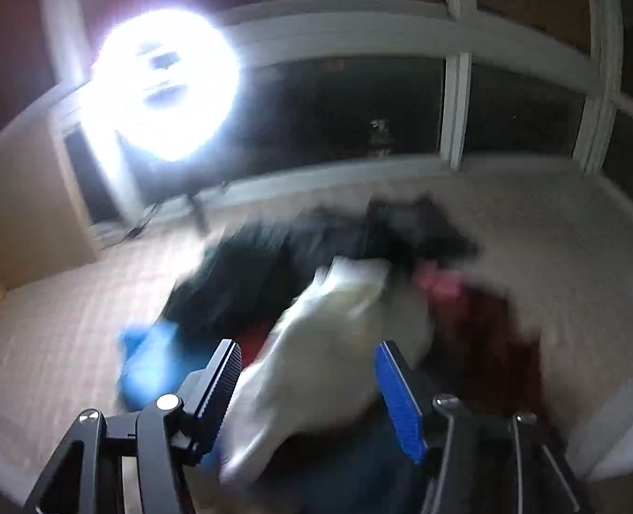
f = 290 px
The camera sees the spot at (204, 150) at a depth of 63.0 centimetres.
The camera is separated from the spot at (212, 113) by 47.9 centimetres.
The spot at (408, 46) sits 49.7 centimetres from the camera.
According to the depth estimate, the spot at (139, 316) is 44.1 centimetres from the camera.
